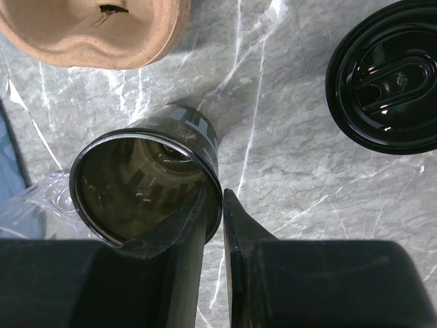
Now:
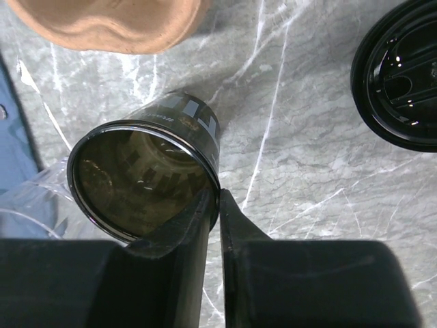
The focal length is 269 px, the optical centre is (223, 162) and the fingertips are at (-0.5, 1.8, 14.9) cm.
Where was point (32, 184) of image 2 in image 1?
[19, 200]
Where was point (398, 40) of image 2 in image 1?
[365, 51]
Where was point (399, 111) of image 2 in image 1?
[372, 117]
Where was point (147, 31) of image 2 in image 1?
[128, 47]
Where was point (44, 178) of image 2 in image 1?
[32, 193]
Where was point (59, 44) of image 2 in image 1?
[45, 61]
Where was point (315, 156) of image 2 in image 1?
[298, 164]
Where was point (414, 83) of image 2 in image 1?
[382, 90]
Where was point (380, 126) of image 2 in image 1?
[356, 132]
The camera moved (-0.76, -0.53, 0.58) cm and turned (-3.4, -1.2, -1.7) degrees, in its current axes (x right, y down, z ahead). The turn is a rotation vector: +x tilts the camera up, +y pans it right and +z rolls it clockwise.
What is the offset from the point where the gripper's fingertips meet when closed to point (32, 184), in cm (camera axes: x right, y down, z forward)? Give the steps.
Same point in image 1: (19, 200)
Lens distortion: small
Corrected for the turn = (19, 200) rotated by (3.4, 1.2, 1.7) degrees = (28, 178)
Parallax in y = 178 - 184 = -6 px, too small to triangulate
Estimated depth ≈ 22.3 cm
Right of the camera ≈ -16.1 cm
Down from the camera ≈ 1.9 cm
Offset = (right, down, depth) - fingertips = (-16.1, 1.9, 22.3) - (-0.5, 1.8, 14.9) = (-15.6, 0.1, 7.4) cm
Would closing now pinch that exact spot? no
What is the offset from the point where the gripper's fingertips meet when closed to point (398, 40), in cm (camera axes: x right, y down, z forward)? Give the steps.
Same point in image 1: (365, 51)
Lens distortion: small
Corrected for the turn = (365, 51) rotated by (3.4, 1.2, 1.7) degrees = (380, 35)
Parallax in x = 380 - 398 = -18 px
Pixels from centre = 380 - 223 = 157 px
Depth = (focal length * move right - pixels from centre * move ahead) / parallax = (269 * (-0.76) - 157 * 0.58) / (-18) = (-204.44 - 91.06) / (-18) = -295.5 / (-18) = 16.4 cm
Right of the camera = (x - centre x) * depth / focal length = (398 - 223) * 16.4 / 269 = 10.7 cm
Down from the camera = (y - centre y) * depth / focal length = (40 - 162) * 16.4 / 269 = -7.4 cm
Offset = (right, down, depth) - fingertips = (10.7, -7.4, 16.4) - (-0.5, 1.8, 14.9) = (11.2, -9.2, 1.5) cm
Would closing now pinch that exact spot? no
